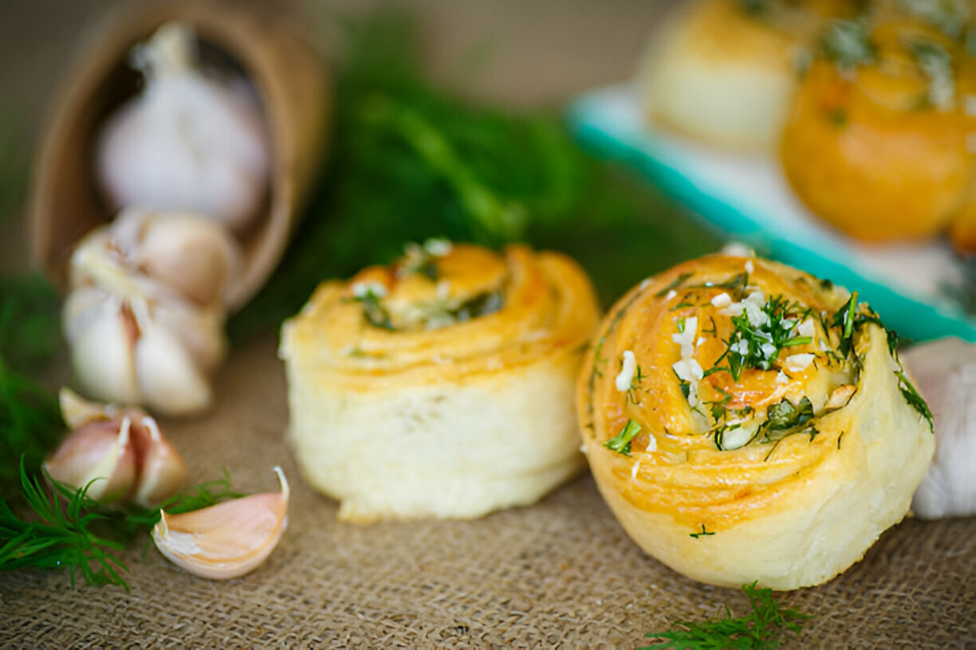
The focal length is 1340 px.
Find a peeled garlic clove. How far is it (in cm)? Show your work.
Pixel: (226, 534)
Opposite edges: (163, 554), (287, 514)
Size in pixels = sqrt((287 - 163)**2 + (554 - 514)**2) = 130 px
True size ~ 2.8 cm
Depth = focal length * true size / size in pixels = 1340 * 2.8 / 130 = 28.9 cm
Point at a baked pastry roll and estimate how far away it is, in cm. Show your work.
Pixel: (750, 422)
Opposite edges: (598, 328), (903, 515)
Size in pixels = sqrt((903 - 598)**2 + (515 - 328)**2) = 358 px
True size ~ 7.2 cm
Depth = focal length * true size / size in pixels = 1340 * 7.2 / 358 = 26.9 cm
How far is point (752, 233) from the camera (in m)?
0.395
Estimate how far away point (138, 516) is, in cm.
30.0
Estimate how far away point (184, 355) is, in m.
0.342
